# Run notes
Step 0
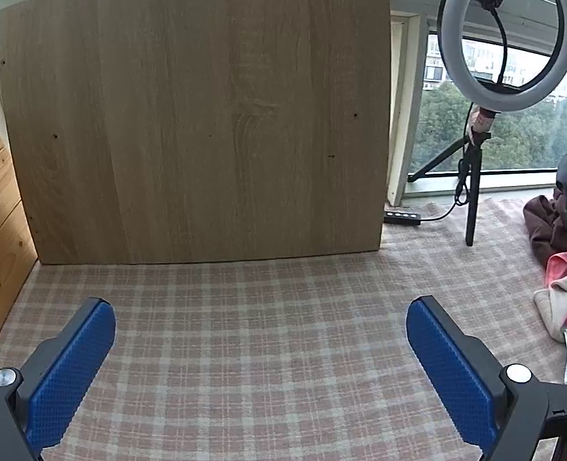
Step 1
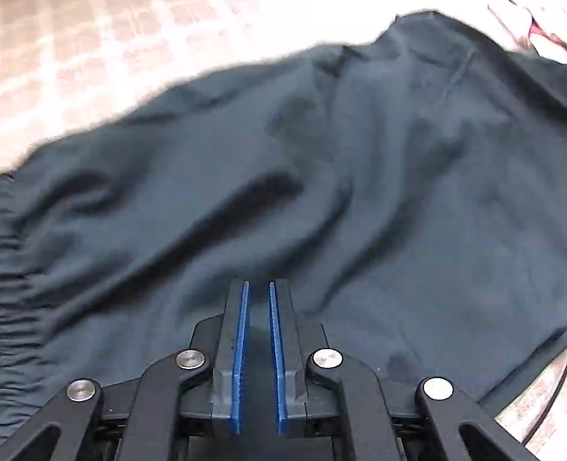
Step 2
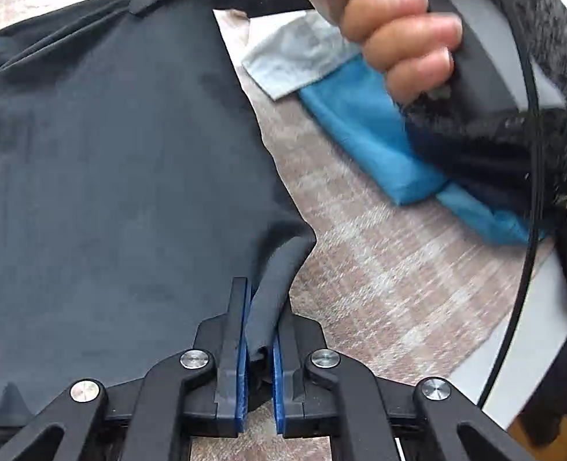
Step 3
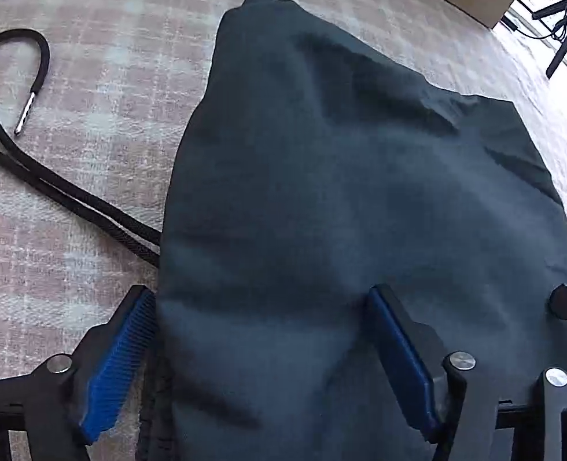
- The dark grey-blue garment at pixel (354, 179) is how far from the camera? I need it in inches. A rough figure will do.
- 5 inches.
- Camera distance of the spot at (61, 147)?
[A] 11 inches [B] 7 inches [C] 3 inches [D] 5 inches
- [D] 5 inches
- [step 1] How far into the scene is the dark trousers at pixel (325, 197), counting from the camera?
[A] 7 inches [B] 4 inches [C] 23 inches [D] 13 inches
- [A] 7 inches
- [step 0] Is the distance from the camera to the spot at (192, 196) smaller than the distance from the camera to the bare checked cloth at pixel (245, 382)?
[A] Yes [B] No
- [B] No
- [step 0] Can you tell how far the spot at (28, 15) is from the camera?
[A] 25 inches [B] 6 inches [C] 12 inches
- [C] 12 inches
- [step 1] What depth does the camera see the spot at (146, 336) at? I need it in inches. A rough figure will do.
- 5 inches.
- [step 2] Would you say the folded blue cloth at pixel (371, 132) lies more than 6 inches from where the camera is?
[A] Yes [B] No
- [A] Yes
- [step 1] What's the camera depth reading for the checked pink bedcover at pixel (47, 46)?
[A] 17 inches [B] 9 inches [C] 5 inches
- [B] 9 inches
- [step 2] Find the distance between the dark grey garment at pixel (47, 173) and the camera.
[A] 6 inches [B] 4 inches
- [A] 6 inches
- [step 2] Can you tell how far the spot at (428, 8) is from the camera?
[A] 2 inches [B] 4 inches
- [B] 4 inches
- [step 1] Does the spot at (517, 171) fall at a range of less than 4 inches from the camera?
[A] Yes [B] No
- [B] No
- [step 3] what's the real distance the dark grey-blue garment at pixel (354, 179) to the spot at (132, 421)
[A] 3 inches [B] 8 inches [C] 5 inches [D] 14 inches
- [C] 5 inches
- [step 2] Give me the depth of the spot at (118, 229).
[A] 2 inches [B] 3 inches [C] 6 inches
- [C] 6 inches
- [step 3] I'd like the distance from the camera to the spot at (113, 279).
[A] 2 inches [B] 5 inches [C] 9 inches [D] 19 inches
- [B] 5 inches
